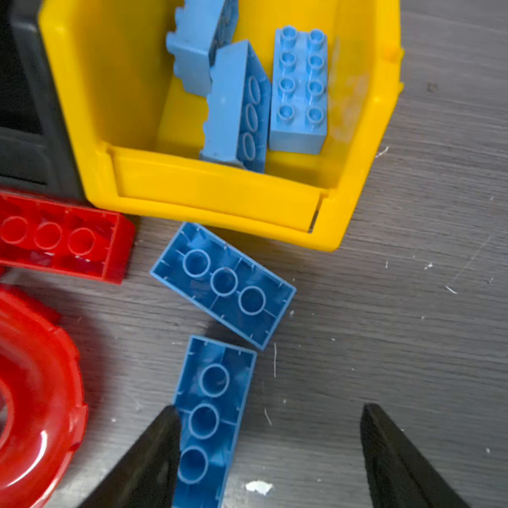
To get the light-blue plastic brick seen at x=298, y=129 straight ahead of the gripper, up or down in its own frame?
Move the gripper up.

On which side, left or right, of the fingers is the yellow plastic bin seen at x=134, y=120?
From what I can see, left.

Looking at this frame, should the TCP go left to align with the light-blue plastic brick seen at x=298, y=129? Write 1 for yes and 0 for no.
0

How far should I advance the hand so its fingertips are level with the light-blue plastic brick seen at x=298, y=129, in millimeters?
Looks like 106 mm.

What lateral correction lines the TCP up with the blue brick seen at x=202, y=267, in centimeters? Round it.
Should be 3 cm to the left.

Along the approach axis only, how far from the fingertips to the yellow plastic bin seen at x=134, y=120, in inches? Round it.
About 4 in, forward only.

